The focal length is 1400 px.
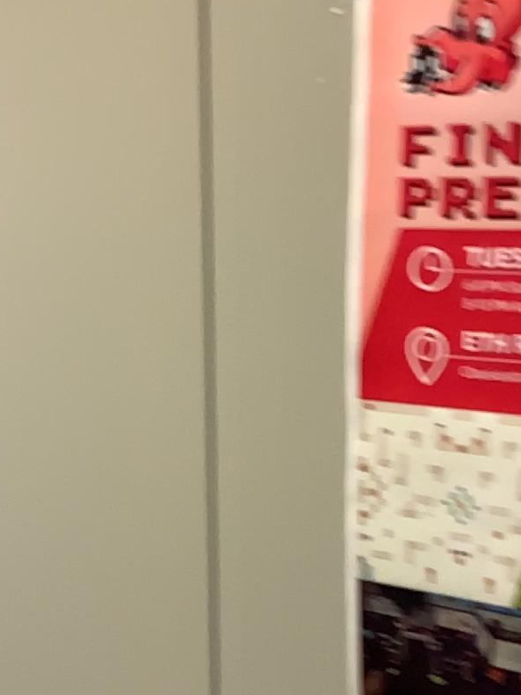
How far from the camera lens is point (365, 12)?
61cm

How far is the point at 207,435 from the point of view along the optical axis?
69cm

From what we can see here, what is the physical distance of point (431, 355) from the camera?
60 centimetres

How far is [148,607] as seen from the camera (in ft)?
2.39

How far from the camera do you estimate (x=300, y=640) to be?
2.19 ft

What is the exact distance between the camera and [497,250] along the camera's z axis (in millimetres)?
579

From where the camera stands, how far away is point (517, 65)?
0.57 metres

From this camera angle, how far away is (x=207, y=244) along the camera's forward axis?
2.23ft

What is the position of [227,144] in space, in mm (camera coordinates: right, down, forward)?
(-16, -95, 665)

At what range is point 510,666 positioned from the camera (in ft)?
1.96
